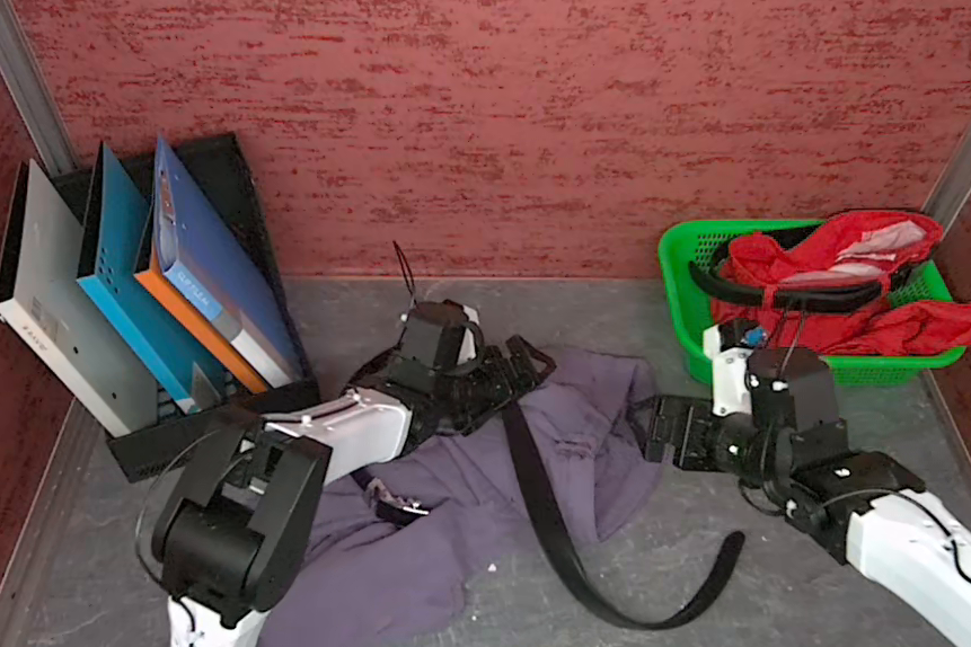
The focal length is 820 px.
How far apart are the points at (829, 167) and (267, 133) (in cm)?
75.1
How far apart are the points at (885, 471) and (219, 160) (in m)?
0.829
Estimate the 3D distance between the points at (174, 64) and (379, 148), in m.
0.267
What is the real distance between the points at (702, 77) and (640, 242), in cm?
27.2
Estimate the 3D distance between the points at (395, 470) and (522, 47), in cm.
52.6
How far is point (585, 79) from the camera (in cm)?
99.7
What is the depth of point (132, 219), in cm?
89.1
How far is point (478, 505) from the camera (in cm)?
95.9
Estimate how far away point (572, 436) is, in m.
1.005
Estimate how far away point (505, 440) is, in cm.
96.6
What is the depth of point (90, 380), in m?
0.905
